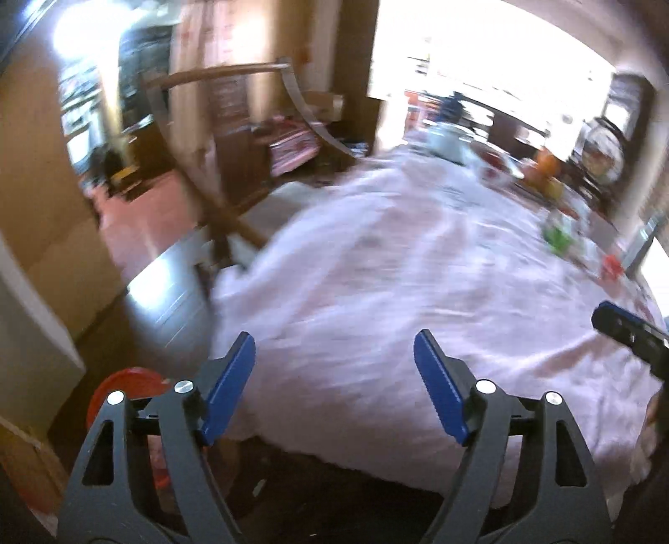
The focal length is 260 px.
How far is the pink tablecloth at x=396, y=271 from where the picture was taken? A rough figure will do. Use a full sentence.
The pink tablecloth at x=396, y=271 has a depth from the camera of 24cm.
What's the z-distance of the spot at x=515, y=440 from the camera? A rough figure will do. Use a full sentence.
The distance between the camera and the spot at x=515, y=440 comes out to 12cm.
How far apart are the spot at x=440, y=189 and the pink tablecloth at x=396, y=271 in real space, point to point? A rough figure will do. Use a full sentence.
Between the spot at x=440, y=189 and the pink tablecloth at x=396, y=271, the distance is 26cm.
